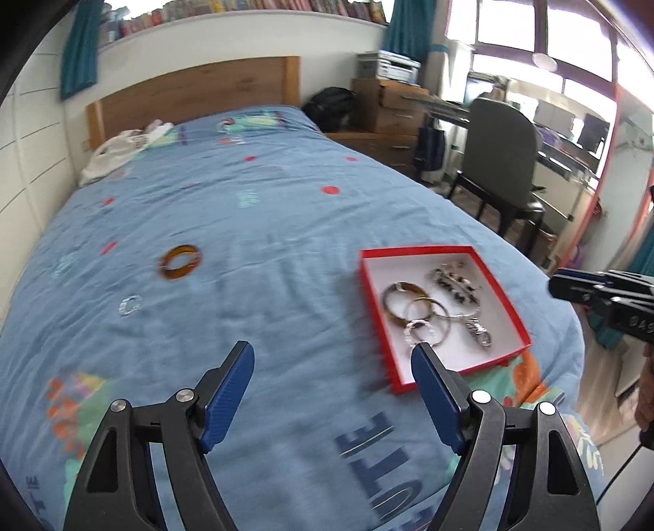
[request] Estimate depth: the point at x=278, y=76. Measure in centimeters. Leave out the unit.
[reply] 130.5
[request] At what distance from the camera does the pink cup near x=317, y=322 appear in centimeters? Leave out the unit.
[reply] Pink cup not found.
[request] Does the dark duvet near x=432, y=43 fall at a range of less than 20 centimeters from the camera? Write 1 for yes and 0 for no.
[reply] No dark duvet in view.
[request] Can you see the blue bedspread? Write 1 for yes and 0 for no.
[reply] 1
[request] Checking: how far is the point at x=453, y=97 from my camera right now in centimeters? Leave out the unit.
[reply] 149.4
